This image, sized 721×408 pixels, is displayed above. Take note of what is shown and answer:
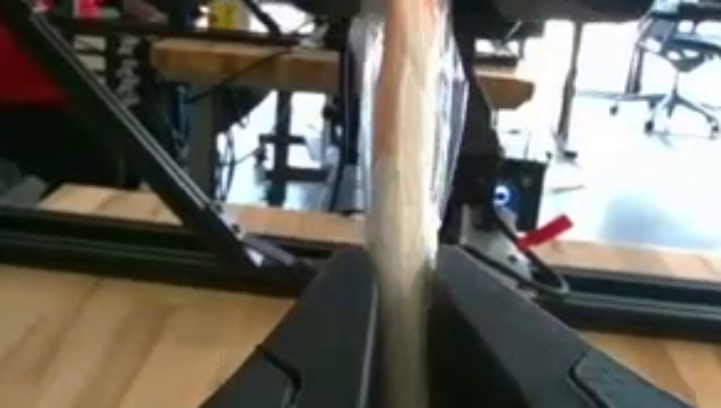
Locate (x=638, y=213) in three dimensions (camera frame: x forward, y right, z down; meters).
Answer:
(3.153, 1.079, 0.034)

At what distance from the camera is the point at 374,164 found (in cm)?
9.8

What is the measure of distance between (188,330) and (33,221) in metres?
0.201

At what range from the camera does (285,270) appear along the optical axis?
60.1cm

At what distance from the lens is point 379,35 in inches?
3.92

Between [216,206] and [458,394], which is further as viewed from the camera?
[216,206]

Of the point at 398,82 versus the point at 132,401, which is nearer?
the point at 398,82

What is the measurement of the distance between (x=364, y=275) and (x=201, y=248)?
21.49 inches

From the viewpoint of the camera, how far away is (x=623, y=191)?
3.379 metres

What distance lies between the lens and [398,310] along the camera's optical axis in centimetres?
9.6

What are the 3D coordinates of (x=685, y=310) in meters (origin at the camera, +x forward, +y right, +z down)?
(0.596, 0.237, 0.077)

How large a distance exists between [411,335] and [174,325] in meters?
0.477

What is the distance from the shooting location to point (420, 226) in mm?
97

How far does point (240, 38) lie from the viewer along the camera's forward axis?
1647 mm

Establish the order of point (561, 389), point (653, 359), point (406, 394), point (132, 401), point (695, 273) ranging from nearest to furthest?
point (561, 389) < point (406, 394) < point (132, 401) < point (653, 359) < point (695, 273)

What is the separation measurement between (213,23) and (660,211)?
7.017 feet

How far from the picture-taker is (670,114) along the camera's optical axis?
4214mm

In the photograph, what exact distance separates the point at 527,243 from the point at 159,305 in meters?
0.285

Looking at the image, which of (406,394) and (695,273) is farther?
(695,273)

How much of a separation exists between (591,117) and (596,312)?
3.938m

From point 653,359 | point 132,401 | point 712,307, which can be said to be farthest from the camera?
point 712,307

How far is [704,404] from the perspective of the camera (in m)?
0.513

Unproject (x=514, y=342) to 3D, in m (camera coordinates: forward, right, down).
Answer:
(0.077, 0.014, 0.013)
